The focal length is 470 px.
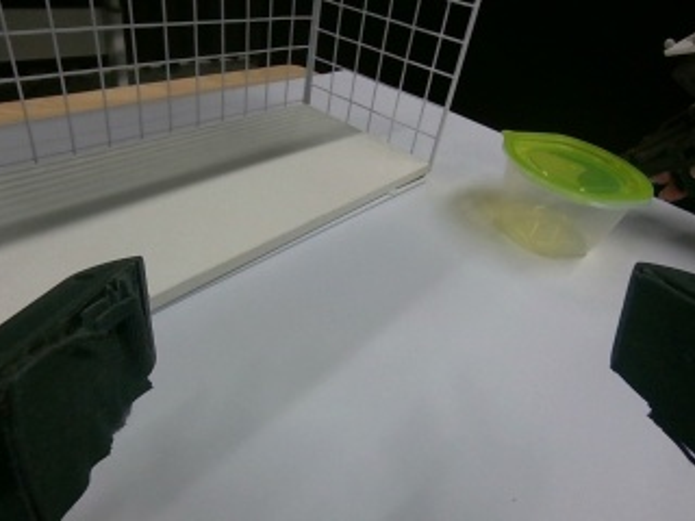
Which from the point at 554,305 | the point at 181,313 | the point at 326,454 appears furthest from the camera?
the point at 554,305

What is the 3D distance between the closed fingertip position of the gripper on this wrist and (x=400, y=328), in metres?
0.15

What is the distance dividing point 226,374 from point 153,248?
89 millimetres

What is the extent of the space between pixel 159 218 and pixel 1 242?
0.08 m

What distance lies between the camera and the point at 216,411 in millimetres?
203

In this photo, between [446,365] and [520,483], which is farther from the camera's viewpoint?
[446,365]

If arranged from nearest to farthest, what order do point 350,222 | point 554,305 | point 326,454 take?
point 326,454
point 554,305
point 350,222

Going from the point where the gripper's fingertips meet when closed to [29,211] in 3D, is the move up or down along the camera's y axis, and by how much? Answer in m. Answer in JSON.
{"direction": "up", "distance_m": 0.036}

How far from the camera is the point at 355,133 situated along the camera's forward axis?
43.8cm

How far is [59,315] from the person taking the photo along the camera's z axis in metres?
0.07

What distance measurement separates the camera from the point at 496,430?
0.728ft

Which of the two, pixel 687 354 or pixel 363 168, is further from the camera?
pixel 363 168

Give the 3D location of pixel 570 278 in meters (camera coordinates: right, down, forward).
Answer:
(0.158, 0.013, 0.336)

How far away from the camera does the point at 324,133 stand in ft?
1.40

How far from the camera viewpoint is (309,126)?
43.2cm

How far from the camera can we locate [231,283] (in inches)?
10.55

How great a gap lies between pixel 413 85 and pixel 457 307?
59.0 centimetres

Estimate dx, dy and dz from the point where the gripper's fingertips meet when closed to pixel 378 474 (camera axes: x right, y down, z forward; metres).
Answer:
(0.005, 0.081, 0.081)

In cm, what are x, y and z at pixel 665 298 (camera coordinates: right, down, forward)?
(5.1, 0.6, 7.6)

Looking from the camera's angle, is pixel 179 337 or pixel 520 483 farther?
pixel 179 337

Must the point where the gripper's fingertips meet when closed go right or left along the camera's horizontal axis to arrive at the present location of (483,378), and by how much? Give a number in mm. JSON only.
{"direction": "right", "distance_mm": 63}

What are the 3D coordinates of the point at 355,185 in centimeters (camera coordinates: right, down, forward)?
(0.6, -5.7, 35.9)

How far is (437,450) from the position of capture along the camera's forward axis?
208mm

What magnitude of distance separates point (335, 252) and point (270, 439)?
0.14 m

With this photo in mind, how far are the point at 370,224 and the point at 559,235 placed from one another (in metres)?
0.14

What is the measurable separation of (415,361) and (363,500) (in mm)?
81

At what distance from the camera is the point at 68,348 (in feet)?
0.21
